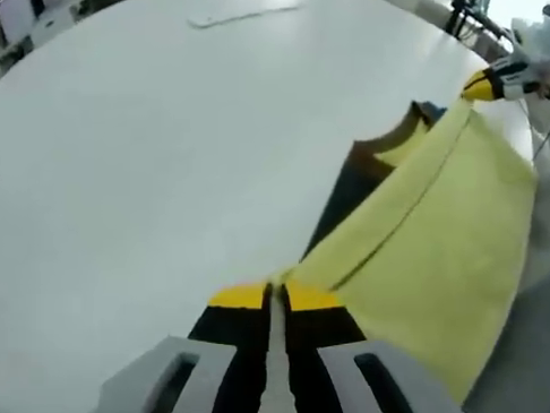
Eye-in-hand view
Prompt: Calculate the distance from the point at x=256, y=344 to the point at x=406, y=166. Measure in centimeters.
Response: 17.7 cm

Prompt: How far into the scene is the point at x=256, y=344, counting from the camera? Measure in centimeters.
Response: 6.9 cm

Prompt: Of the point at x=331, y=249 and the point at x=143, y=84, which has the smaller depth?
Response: the point at x=331, y=249

